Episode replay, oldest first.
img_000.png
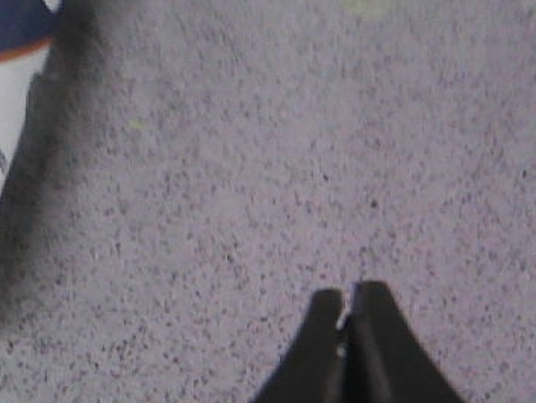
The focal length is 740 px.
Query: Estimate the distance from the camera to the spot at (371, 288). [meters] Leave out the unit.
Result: 0.110
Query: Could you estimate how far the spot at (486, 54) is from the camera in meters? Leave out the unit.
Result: 0.375
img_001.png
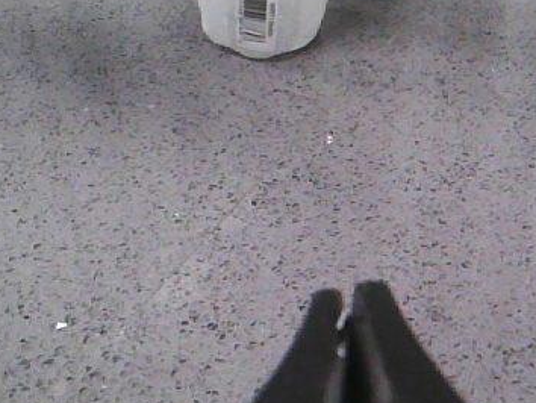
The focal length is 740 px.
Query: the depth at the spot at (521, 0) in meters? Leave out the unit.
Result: 0.431
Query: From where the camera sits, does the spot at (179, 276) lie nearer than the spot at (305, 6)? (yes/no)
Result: yes
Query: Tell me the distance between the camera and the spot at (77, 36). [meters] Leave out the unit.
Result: 0.411
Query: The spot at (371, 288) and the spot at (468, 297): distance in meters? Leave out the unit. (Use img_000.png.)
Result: 0.200
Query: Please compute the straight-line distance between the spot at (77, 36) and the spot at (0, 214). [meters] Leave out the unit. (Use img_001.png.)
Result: 0.132
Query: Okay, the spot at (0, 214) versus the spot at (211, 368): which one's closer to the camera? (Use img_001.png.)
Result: spot at (211, 368)
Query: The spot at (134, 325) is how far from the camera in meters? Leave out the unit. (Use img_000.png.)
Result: 0.310
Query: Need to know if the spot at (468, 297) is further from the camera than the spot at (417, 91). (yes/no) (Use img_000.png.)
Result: no
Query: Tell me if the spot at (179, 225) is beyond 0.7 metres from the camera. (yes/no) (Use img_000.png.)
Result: no
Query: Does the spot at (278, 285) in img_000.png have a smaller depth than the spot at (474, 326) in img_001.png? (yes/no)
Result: no
